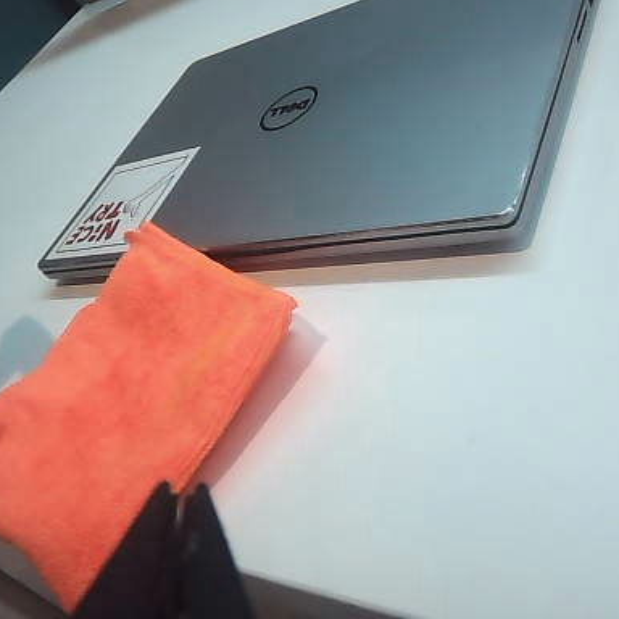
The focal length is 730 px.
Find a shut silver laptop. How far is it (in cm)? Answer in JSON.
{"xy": [389, 120], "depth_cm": 36.2}
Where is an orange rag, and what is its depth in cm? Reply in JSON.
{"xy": [121, 407], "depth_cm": 32.7}
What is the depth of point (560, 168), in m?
0.30
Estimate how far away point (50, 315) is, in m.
0.45
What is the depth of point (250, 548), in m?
0.24
